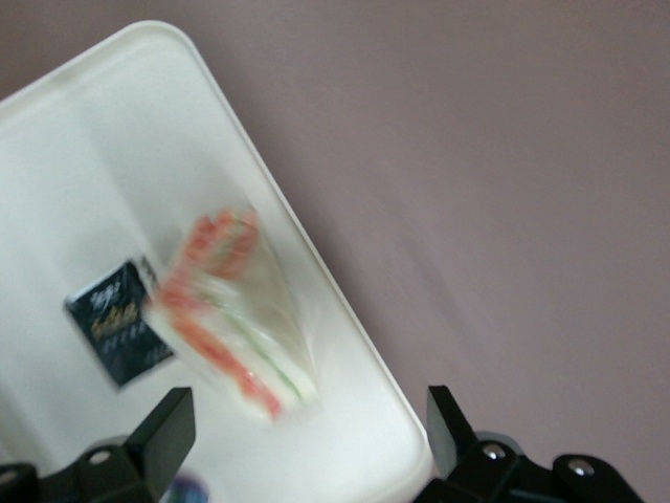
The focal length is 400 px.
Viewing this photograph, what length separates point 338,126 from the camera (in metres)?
0.291

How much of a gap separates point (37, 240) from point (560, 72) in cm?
39.9

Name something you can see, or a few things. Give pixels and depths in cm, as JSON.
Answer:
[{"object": "sandwich", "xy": [236, 313], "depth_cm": 21.0}, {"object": "tray", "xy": [94, 158], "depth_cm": 28.7}, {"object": "small black carton", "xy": [116, 320], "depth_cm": 26.3}]

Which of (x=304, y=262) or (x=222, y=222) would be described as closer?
(x=222, y=222)

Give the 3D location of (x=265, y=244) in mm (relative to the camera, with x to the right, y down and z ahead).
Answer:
(-51, -5, 280)

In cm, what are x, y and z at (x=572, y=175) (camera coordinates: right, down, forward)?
(17.2, -5.6, 29.5)

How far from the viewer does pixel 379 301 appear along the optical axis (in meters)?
0.295

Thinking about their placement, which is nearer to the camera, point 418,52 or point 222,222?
point 222,222

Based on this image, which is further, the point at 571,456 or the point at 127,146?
the point at 127,146

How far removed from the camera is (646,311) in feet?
0.983

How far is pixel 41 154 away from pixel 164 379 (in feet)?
0.606

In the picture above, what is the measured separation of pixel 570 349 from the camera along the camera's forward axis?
29.9 centimetres

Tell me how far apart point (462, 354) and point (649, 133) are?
0.704 ft

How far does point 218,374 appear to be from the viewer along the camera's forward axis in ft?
0.773

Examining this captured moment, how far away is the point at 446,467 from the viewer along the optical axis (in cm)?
11.1

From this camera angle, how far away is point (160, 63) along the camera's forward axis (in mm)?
286

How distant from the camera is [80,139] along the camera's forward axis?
0.940 ft

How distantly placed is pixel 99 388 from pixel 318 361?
0.527 ft
